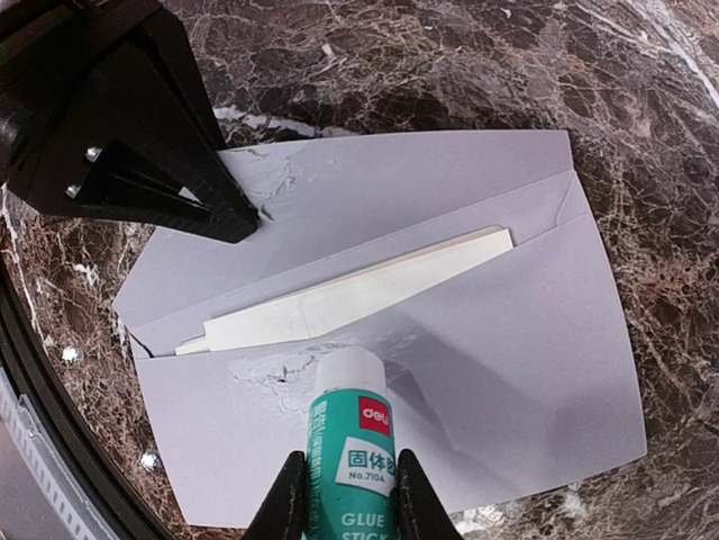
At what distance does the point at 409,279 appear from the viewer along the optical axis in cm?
13.4

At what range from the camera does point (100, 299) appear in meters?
0.192

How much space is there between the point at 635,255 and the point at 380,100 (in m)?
0.115

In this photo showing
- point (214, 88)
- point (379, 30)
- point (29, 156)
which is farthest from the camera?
point (214, 88)

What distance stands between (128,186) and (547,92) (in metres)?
0.158

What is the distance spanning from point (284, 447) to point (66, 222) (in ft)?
0.664

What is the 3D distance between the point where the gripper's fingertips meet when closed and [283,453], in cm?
6.6

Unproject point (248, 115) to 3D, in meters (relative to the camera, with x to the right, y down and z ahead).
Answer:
(-0.046, -0.072, 0.165)

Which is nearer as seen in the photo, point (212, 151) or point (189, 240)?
point (212, 151)

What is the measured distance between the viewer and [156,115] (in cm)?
8.6

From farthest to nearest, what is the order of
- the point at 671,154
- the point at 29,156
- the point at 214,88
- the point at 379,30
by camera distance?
the point at 214,88, the point at 379,30, the point at 671,154, the point at 29,156

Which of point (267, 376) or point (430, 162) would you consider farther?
point (267, 376)

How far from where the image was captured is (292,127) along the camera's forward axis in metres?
0.157

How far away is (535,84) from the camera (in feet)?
0.413

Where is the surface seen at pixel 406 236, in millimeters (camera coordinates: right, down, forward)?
(20, -12, 136)

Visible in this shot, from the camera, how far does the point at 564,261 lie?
0.120 metres

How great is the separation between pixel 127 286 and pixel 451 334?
14.8cm

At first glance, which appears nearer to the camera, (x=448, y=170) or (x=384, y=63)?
(x=448, y=170)

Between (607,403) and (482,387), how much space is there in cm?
4.9

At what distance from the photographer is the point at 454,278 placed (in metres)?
0.130

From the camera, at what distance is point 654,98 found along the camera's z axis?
11.0 centimetres

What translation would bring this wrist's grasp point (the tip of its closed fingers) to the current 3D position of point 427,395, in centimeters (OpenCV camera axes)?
(2.8, -0.7, 3.8)

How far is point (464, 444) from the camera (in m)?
0.127

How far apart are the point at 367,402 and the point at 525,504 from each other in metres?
0.090

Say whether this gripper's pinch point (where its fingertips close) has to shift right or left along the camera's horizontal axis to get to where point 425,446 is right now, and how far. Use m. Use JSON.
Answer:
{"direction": "right", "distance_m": 0.028}

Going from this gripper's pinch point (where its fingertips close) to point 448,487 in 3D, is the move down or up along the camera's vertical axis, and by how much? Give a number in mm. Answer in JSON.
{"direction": "down", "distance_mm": 31}

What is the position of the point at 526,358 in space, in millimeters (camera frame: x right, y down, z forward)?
(62, 31, 123)
